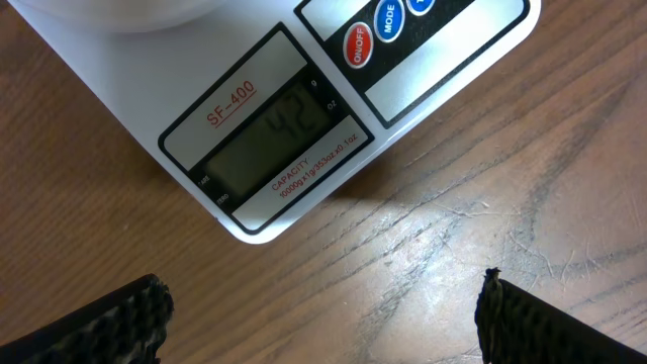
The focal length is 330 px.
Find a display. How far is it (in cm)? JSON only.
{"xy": [275, 138], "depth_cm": 12.9}
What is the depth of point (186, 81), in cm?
12.2
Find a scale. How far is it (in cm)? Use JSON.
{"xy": [266, 94], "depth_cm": 12.4}
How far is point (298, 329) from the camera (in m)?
0.168
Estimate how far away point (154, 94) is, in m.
0.124
